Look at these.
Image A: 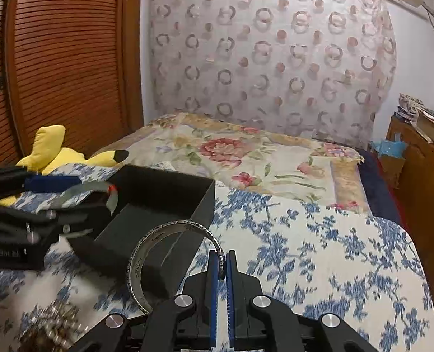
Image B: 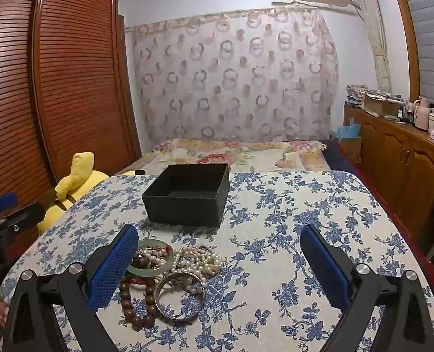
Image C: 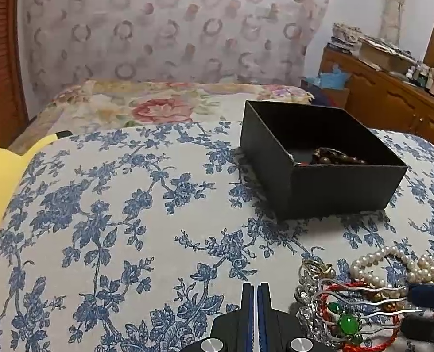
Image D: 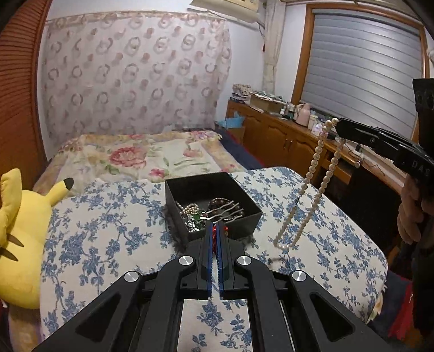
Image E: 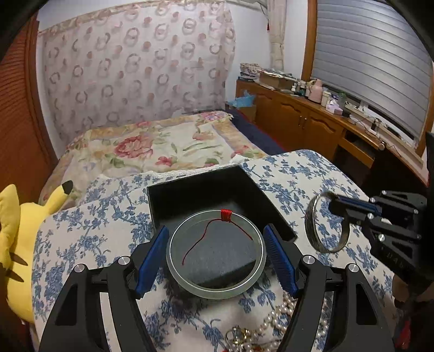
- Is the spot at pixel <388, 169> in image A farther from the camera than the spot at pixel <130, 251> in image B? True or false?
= true
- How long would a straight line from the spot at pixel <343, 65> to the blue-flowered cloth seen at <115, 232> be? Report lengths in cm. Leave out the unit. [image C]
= 217.0
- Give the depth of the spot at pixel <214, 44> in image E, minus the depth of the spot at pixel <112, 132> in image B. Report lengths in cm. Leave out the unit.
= 23.1
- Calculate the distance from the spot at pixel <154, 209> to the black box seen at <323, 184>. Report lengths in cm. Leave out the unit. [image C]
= 13.9
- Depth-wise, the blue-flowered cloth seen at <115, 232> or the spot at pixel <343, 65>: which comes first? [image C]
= blue-flowered cloth seen at <115, 232>
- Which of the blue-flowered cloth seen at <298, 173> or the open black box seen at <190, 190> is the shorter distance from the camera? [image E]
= open black box
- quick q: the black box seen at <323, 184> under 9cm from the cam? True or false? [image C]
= false
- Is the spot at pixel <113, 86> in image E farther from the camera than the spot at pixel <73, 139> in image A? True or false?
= true
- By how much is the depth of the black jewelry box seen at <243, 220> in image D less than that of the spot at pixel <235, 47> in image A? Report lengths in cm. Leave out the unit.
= 150.0
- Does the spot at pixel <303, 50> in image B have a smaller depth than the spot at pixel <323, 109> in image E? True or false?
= false
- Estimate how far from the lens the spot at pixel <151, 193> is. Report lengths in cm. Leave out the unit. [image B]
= 34.8
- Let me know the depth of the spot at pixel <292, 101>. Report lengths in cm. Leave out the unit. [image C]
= 130.2
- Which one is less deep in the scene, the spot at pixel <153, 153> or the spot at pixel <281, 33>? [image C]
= spot at pixel <153, 153>
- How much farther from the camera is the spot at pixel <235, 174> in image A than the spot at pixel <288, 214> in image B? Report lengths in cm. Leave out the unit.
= 58.9
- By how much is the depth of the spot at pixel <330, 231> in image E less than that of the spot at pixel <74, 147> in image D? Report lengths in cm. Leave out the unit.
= 69.5
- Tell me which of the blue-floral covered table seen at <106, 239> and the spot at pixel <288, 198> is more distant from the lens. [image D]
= spot at pixel <288, 198>
